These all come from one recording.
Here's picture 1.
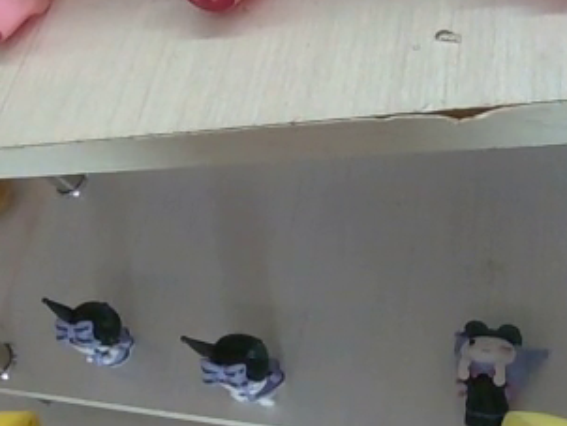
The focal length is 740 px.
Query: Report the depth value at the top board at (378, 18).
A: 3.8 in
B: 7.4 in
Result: B
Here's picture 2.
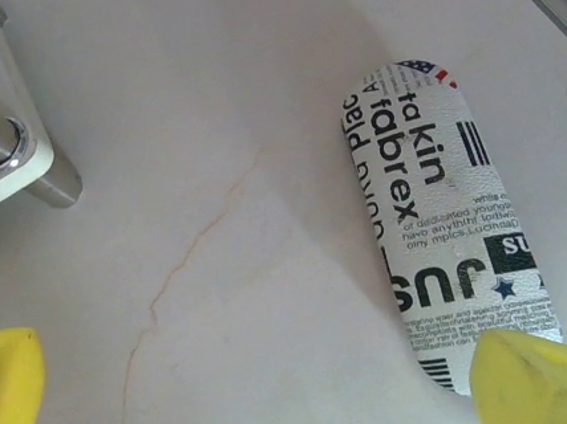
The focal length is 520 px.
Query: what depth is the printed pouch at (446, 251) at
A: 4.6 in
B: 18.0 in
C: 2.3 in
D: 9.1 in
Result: D
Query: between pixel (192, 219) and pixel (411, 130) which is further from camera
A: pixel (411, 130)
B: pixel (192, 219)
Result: B
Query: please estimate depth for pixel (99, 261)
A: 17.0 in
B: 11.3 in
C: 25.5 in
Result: B
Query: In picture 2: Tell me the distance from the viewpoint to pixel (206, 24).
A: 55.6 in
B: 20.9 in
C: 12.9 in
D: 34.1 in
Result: C
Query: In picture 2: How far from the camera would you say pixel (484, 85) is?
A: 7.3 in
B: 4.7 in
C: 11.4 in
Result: C
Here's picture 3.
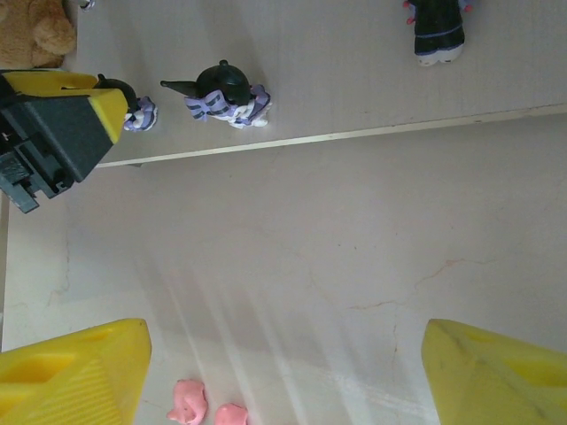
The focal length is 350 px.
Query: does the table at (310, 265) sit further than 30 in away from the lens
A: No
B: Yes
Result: A
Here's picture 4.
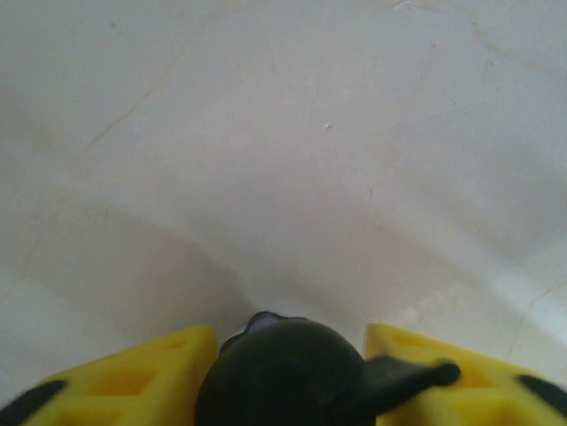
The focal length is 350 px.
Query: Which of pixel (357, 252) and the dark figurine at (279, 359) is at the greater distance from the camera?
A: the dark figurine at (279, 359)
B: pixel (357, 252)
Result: B
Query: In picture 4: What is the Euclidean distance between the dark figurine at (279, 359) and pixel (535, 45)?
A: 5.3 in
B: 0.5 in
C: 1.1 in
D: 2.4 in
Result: A
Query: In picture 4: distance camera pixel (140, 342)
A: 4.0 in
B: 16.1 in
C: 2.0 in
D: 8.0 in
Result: A
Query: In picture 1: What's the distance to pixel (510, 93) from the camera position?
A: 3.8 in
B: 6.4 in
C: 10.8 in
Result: B
